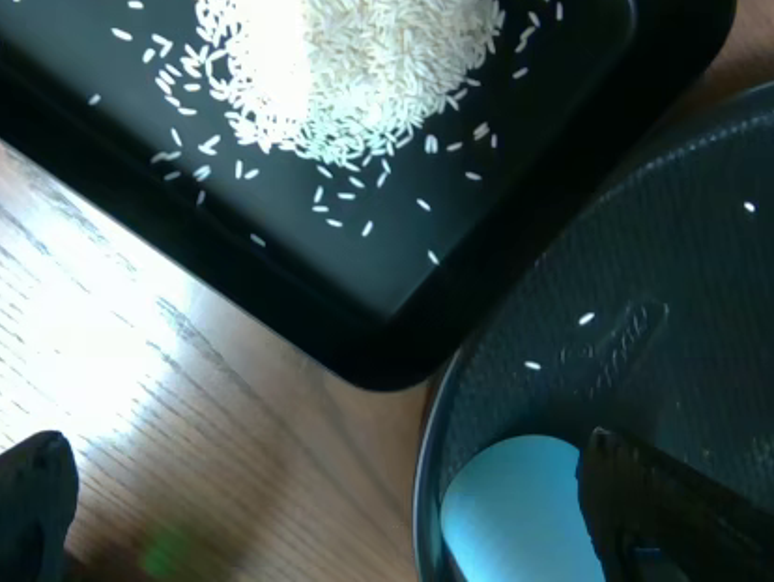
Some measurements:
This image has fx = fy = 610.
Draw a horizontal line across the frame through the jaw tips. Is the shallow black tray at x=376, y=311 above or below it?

Above

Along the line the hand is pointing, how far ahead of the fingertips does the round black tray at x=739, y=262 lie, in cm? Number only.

16.0

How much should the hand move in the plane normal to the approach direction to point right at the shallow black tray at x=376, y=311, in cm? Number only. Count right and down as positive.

2.0, 6.3

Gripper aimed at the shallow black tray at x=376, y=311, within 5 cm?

No

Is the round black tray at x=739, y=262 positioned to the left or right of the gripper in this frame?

right

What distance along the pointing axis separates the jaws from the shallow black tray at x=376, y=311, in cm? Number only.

14.4

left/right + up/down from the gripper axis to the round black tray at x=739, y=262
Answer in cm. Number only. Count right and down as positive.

17.8, 4.9

